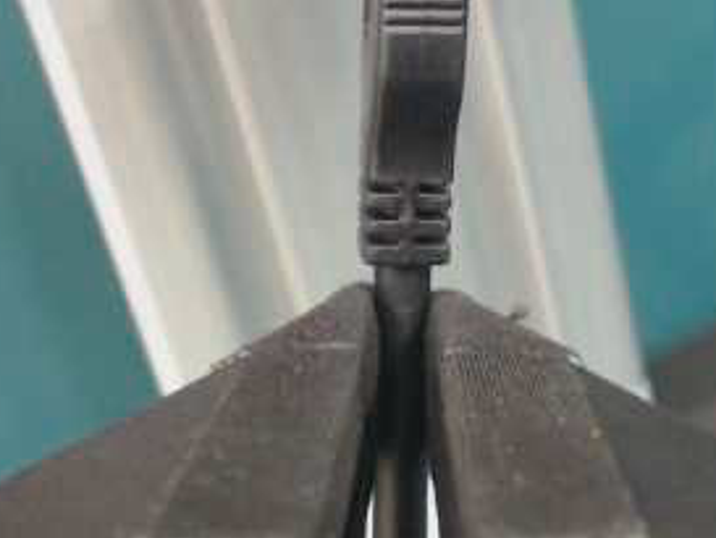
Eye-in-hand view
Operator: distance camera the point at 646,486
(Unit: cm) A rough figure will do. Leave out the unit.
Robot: 10
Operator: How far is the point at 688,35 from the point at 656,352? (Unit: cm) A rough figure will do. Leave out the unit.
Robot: 5
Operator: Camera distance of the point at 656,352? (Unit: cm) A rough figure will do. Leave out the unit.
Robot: 26
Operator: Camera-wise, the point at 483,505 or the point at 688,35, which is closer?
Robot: point at 483,505
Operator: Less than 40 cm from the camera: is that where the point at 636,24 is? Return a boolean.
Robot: True
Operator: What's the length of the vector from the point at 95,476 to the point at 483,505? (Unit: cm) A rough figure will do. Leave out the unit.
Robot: 2
